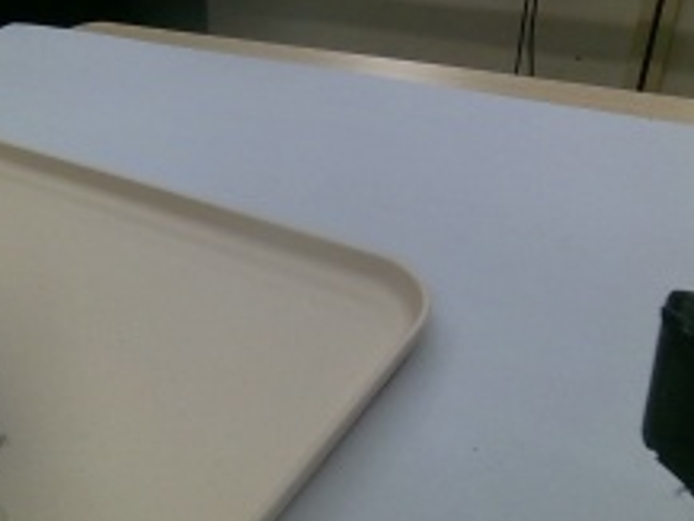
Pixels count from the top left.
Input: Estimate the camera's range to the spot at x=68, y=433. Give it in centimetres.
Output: 21.0 cm
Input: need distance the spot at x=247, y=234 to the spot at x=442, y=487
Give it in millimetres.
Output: 146 mm
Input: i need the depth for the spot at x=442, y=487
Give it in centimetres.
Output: 20.1 cm
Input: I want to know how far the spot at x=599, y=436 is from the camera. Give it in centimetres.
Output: 21.8 cm
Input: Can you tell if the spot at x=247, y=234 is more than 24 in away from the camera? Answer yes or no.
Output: no
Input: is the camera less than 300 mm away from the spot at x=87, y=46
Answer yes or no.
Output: no
